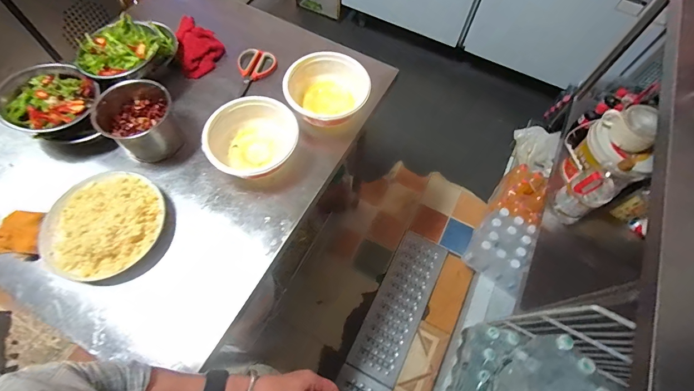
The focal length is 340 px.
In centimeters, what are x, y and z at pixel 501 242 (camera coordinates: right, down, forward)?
(55.6, 16.6, 121.6)

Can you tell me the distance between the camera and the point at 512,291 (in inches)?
47.89

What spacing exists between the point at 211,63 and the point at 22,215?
1.513ft

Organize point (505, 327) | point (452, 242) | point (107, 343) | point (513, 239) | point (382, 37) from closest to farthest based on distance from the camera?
1. point (107, 343)
2. point (505, 327)
3. point (513, 239)
4. point (452, 242)
5. point (382, 37)

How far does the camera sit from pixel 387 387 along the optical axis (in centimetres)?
125.2

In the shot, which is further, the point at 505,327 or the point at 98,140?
the point at 505,327

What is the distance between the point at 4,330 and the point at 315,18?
7.129 ft

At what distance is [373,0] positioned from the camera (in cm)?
183.2

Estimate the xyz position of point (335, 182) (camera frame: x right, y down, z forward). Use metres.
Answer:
(-0.041, -0.045, 1.231)

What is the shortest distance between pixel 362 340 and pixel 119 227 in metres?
0.99

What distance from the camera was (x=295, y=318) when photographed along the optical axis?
52.45 inches

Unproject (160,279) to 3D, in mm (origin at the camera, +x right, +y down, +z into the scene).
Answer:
(-329, 149, 609)

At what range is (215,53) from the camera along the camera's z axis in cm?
79.1

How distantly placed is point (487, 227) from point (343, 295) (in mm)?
618

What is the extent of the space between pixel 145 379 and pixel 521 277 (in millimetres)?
1130

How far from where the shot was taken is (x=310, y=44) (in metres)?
0.99

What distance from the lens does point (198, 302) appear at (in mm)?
592

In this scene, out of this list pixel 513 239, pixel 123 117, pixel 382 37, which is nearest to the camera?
pixel 123 117

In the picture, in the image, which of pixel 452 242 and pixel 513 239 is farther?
pixel 452 242

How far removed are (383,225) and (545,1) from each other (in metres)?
1.19

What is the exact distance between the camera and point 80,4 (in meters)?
1.40

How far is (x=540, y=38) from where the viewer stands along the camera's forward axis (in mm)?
1550

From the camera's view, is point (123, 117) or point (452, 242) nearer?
point (123, 117)
